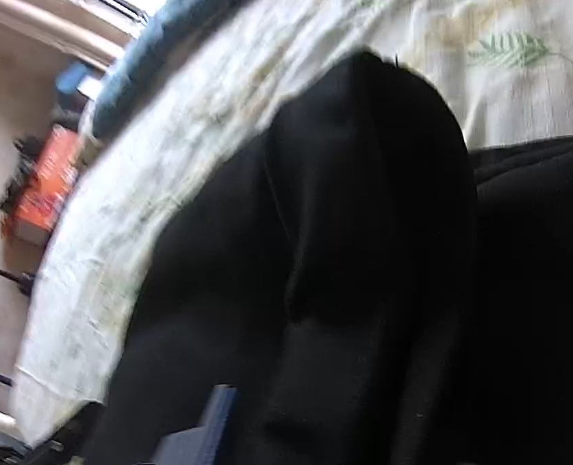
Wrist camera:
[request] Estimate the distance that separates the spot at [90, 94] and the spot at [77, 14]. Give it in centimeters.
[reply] about 45 cm
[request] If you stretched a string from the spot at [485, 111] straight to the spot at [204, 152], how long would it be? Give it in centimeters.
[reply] about 31 cm
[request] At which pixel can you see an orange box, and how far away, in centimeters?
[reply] [46, 188], 174 cm
